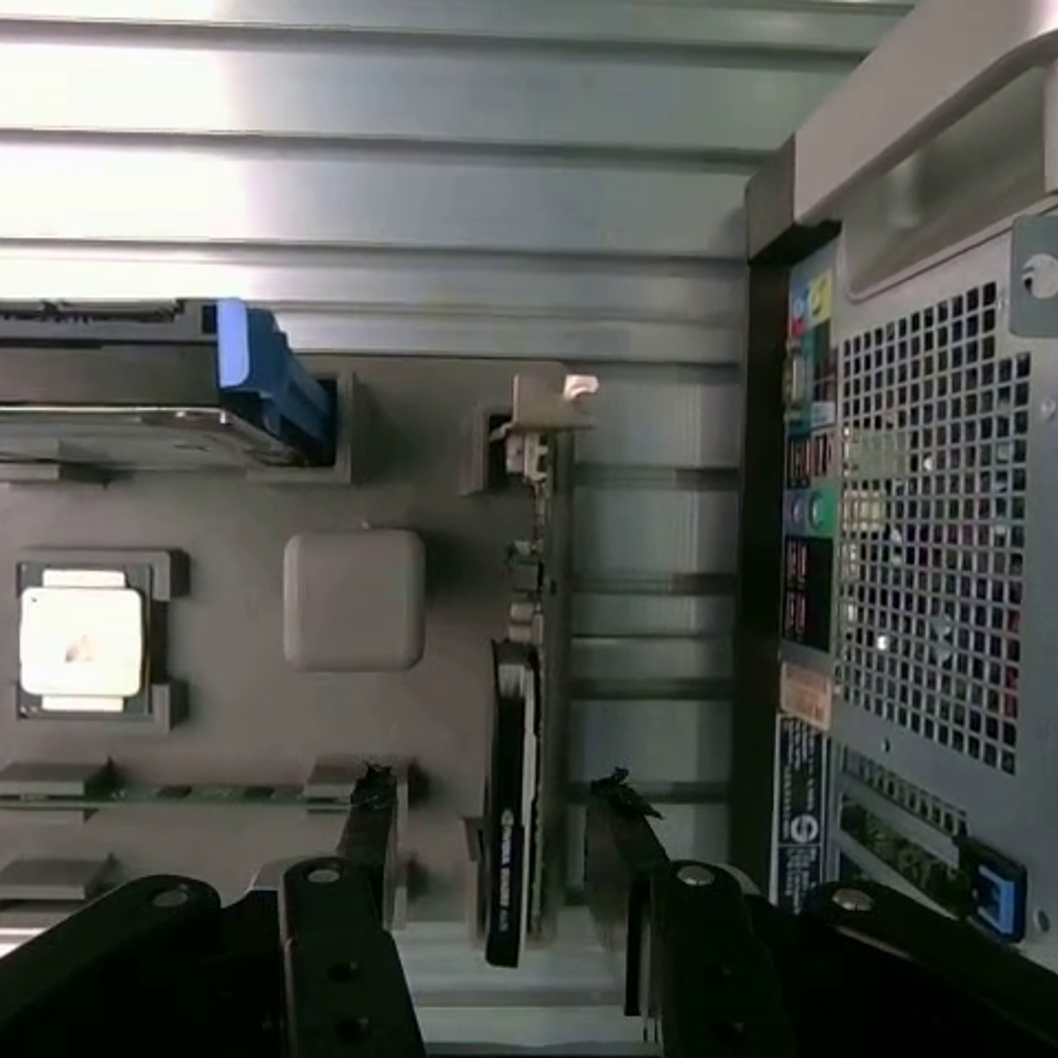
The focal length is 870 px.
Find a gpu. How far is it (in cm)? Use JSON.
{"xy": [512, 805], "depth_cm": 24.7}
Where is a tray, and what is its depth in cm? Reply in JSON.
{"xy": [261, 730], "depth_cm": 31.8}
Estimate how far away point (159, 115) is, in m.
0.319
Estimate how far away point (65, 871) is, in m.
0.304
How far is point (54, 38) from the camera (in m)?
0.319
